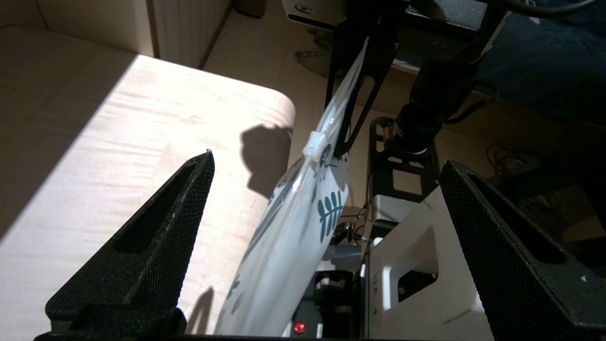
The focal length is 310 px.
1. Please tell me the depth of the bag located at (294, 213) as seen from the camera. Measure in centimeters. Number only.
13.3
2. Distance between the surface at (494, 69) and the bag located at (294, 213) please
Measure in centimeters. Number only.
151.0
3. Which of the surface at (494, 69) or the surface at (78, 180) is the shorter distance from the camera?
surface at (78, 180)
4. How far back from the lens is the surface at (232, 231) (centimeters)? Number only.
29.0
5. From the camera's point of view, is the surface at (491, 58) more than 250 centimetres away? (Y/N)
N
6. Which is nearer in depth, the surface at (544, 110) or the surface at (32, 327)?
surface at (32, 327)
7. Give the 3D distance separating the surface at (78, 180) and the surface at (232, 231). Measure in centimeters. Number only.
14.7
